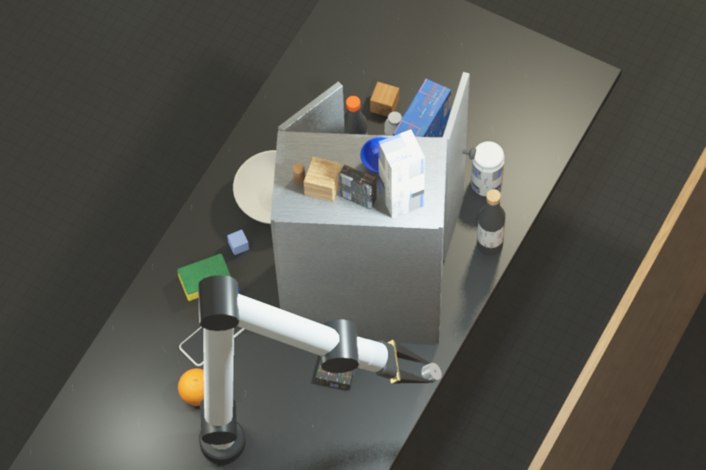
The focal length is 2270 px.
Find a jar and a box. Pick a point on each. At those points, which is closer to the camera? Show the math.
Jar: pixel (487, 168), depth ~ 510.3 cm
Box: pixel (357, 186), depth ~ 451.8 cm
Depths: 451.8 < 510.3
Answer: box
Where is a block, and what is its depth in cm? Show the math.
Location: (384, 99)
Opposite edges: (380, 114), (388, 85)
Apparent span = sqrt((388 - 380)**2 + (114 - 85)**2) = 30 px
Physical span ~ 7.1 cm
Depth = focal length * physical span / apparent span = 2270 * 7.1 / 30 = 537.2 cm
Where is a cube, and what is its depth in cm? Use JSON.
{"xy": [237, 242], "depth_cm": 513.6}
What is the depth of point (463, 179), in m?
5.113
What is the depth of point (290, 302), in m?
4.900
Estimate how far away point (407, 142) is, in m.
4.415
